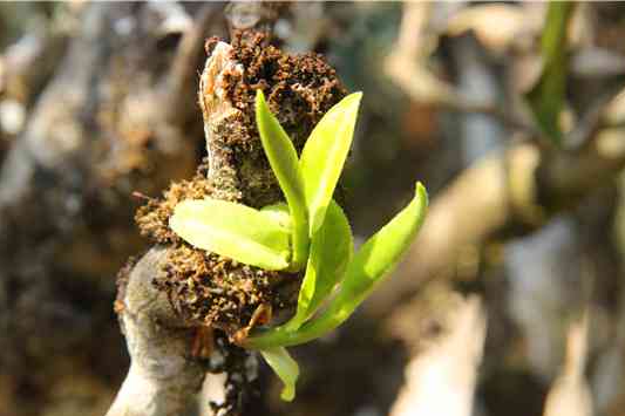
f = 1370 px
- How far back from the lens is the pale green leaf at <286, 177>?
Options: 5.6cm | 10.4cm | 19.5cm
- 19.5cm
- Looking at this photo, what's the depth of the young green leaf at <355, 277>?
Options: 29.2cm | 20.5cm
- 20.5cm
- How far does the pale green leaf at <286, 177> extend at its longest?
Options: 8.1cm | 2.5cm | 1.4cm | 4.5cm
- 2.5cm
